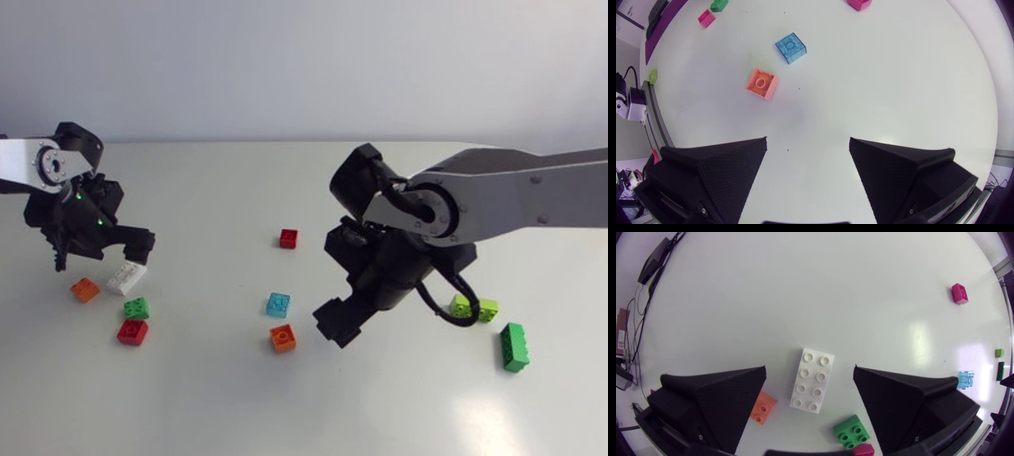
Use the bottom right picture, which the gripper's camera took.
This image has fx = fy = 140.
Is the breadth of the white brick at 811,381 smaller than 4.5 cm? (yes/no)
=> yes
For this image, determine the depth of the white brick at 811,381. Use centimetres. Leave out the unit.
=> 14.1
